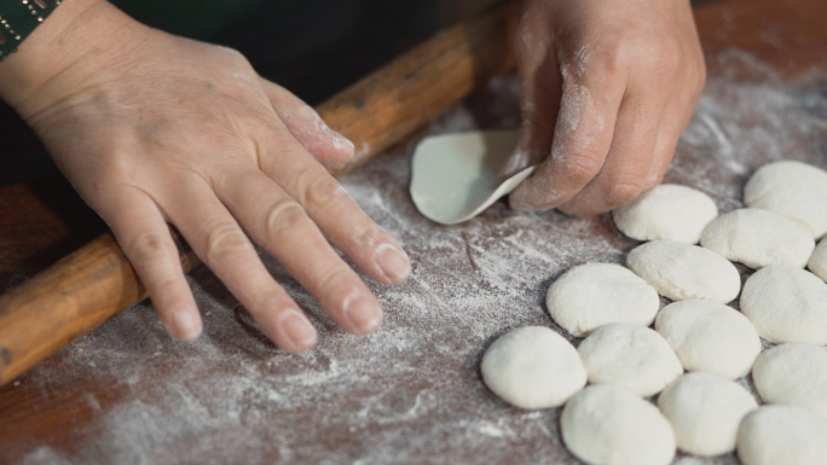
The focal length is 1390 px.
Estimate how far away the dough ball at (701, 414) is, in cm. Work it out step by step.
Edges: (657, 405), (757, 405)
Physical span ≈ 3.4 cm
Apparent span = 757 - 657 = 100 px
Distance from the camera = focal length · physical span / apparent span = 1390 · 3.4 / 100 = 47.3 cm
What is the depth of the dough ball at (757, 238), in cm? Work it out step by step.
Edges: (710, 221), (810, 257)
Physical span ≈ 4.1 cm
Apparent span = √((810 - 710)² + (257 - 221)²) = 106 px
Distance from the camera = focal length · physical span / apparent span = 1390 · 4.1 / 106 = 53.8 cm
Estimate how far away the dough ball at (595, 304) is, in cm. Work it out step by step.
Edges: (545, 306), (654, 288)
Physical span ≈ 4.0 cm
Apparent span = √((654 - 545)² + (306 - 288)²) = 110 px
Distance from the camera = focal length · physical span / apparent span = 1390 · 4.0 / 110 = 50.5 cm
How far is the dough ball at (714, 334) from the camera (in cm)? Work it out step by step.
Edges: (654, 326), (761, 348)
Physical span ≈ 3.9 cm
Apparent span = √((761 - 654)² + (348 - 326)²) = 109 px
Distance from the camera = focal length · physical span / apparent span = 1390 · 3.9 / 109 = 49.7 cm
